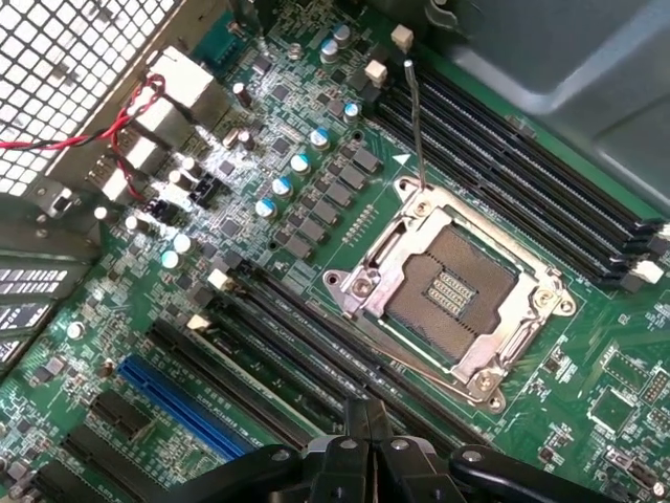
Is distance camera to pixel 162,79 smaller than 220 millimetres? Yes
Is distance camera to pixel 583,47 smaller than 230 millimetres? Yes
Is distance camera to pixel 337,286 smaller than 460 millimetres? Yes
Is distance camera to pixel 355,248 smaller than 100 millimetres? No
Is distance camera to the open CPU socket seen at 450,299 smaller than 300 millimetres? Yes
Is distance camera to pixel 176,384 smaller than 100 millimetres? No
